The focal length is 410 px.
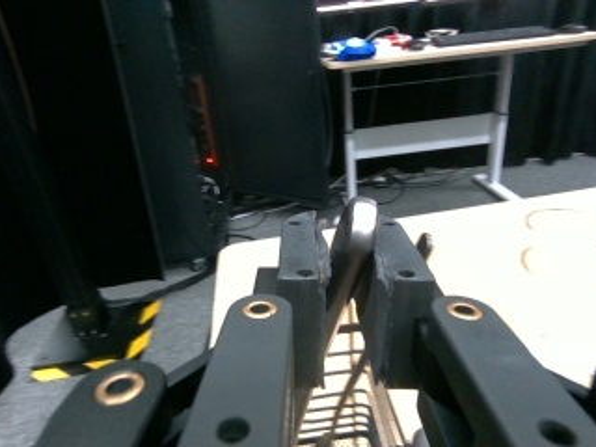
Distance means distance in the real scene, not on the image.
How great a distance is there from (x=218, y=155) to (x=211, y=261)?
2.017 ft

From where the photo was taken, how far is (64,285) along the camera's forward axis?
49.21 inches

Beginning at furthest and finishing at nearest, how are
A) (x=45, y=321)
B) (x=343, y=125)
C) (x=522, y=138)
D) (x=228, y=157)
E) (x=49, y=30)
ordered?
(x=522, y=138) > (x=228, y=157) > (x=343, y=125) > (x=45, y=321) > (x=49, y=30)

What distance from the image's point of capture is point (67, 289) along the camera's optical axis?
1.256m

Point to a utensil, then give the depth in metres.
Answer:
[356, 224], 0.095 metres

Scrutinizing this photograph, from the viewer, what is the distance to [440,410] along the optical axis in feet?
0.221

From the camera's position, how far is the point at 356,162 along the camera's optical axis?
2.281m

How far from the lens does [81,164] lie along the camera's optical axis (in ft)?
3.936

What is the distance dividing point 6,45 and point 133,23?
35.3cm

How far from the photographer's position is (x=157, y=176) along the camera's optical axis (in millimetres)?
1429

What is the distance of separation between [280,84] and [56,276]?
3.547 feet

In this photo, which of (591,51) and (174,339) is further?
(591,51)

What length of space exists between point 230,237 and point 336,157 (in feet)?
2.250

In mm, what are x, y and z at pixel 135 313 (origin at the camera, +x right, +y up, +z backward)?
(-571, -316, -1413)

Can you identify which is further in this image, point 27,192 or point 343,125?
point 343,125

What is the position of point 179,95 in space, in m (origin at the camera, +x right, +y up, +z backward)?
(-0.393, 0.425, -1.344)

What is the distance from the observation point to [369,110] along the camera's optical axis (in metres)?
2.019

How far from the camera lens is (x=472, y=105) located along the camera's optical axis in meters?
2.038

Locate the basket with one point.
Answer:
(341, 395)
